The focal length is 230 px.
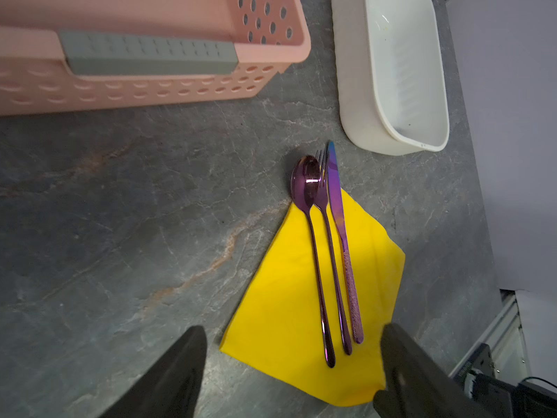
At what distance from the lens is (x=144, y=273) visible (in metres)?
0.18

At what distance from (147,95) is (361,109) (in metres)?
0.21

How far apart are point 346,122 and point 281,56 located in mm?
153

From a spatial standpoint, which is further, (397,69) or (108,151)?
(397,69)

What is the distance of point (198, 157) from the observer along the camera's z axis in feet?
0.68

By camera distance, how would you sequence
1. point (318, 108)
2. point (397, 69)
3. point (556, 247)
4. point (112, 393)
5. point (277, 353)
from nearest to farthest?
point (112, 393) → point (277, 353) → point (318, 108) → point (397, 69) → point (556, 247)

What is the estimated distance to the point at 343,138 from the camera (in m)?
0.30

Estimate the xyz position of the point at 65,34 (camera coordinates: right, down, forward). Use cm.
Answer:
(-8.8, -6.8, 10.1)

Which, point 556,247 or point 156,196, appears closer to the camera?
point 156,196

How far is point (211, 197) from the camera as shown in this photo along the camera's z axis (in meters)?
0.21

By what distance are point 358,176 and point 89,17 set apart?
0.957ft

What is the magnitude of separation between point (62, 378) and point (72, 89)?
0.16 metres

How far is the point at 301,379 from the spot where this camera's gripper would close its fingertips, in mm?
176

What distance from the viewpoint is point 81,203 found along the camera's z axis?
0.541 ft

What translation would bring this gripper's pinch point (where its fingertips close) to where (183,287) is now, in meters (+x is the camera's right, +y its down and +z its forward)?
(-0.078, 0.008, 0.096)

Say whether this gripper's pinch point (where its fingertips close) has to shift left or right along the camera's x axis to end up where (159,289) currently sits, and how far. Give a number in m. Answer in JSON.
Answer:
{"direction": "left", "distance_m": 0.093}

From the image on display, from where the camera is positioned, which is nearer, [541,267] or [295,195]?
[295,195]

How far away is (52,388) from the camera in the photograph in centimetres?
14.9

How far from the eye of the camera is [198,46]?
5.05 inches

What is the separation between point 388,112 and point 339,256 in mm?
231

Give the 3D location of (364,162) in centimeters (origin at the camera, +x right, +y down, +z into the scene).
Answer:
(11.9, -6.0, 31.7)

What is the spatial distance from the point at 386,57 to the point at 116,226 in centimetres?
42.5

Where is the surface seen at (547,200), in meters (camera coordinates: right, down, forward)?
(0.570, -0.017, 0.468)

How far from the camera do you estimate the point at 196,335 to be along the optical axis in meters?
0.09

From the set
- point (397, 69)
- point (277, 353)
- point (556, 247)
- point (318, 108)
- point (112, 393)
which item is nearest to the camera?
point (112, 393)

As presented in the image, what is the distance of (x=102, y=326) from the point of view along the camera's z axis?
164 mm

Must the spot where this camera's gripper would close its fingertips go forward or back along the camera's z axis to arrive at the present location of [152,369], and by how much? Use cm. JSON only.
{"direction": "back", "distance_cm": 2.3}
